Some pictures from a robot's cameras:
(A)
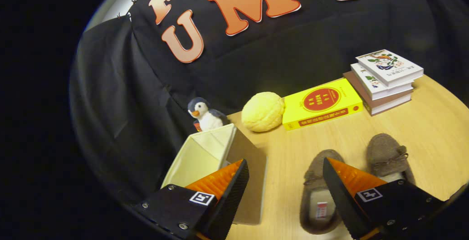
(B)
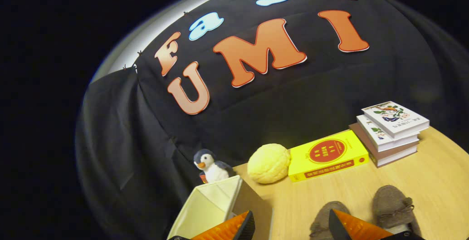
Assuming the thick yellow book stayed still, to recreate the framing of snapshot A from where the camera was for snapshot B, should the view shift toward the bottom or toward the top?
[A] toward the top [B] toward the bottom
B
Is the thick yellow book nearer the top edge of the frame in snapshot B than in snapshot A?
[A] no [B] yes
A
